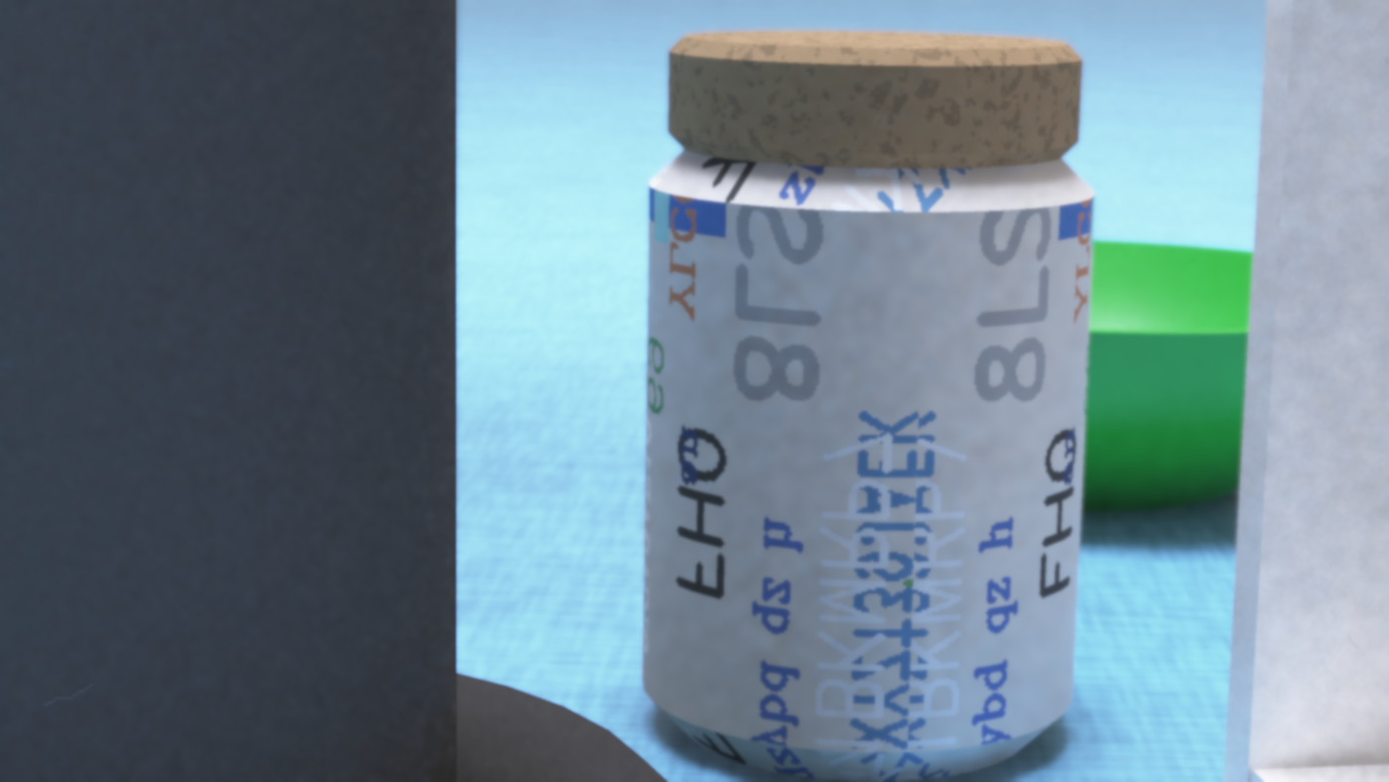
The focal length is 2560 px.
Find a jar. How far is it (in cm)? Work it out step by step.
Pixel: (865, 399)
Edge pixels: (646, 402), (1085, 408)
Size in the image = √((1085 − 646)² + (408 − 402)²) = 439 px
Physical size ≈ 5.9 cm
Depth = focal length × physical size / size in the image = 2560 × 5.9 / 439 = 34.4 cm
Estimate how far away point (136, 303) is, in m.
0.186
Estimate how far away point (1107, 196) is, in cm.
108.0
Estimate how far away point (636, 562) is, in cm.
45.3
